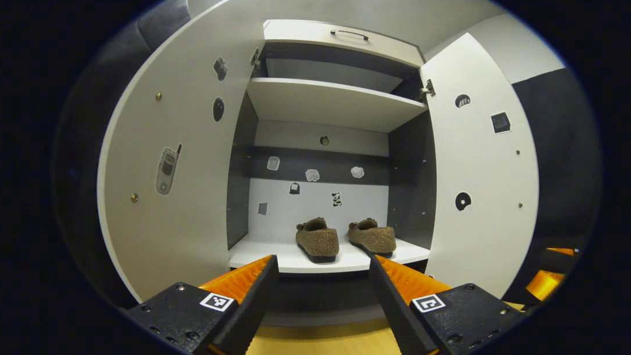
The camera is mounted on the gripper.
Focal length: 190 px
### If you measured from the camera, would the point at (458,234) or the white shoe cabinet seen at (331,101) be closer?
point at (458,234)

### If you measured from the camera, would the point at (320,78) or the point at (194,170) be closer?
point at (194,170)

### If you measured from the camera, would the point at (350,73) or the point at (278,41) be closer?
point at (278,41)

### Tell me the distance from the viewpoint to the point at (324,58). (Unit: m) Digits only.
0.437

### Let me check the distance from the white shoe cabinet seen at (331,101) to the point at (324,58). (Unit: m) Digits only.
0.172

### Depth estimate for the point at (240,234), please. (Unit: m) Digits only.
0.476

